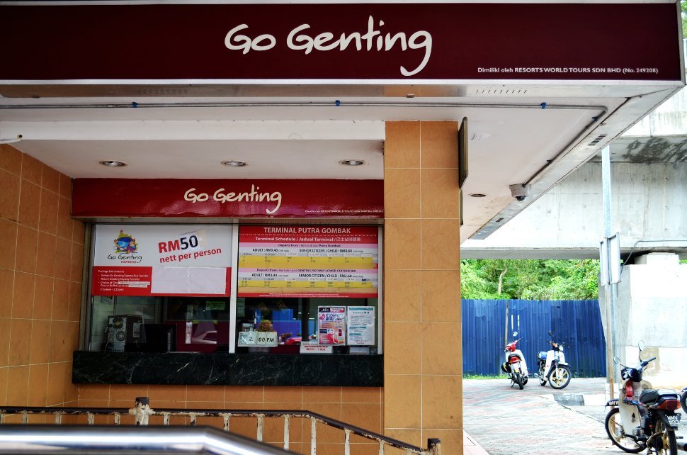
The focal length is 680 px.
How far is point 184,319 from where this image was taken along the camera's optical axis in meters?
7.12

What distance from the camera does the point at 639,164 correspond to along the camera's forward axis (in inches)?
569

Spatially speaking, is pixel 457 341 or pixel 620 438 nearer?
pixel 457 341

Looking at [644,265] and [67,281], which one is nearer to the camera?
[67,281]

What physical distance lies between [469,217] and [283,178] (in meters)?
3.75

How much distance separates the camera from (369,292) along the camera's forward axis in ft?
22.9

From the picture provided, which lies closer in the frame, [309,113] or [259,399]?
[309,113]

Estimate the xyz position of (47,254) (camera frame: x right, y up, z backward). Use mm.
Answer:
(-2718, -244, -6207)

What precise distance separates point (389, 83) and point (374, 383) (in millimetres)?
3376

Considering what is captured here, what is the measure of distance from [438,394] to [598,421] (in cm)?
692

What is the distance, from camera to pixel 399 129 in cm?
505

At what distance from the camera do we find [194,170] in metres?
6.50

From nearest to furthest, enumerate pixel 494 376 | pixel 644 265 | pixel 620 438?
pixel 620 438 → pixel 644 265 → pixel 494 376

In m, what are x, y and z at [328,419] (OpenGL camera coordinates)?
(-0.09, -1.14, -4.00)

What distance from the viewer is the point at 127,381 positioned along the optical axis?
21.5 feet

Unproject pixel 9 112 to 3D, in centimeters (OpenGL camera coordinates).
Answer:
(-242, 83, -490)

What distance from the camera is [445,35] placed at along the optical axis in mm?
4086

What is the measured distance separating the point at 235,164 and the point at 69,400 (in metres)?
2.80

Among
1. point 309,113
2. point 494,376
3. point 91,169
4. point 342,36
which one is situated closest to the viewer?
point 342,36

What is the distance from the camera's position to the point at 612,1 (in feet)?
13.2

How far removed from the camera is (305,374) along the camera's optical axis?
6.52 metres

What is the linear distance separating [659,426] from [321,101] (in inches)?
214

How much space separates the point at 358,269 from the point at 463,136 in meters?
2.59
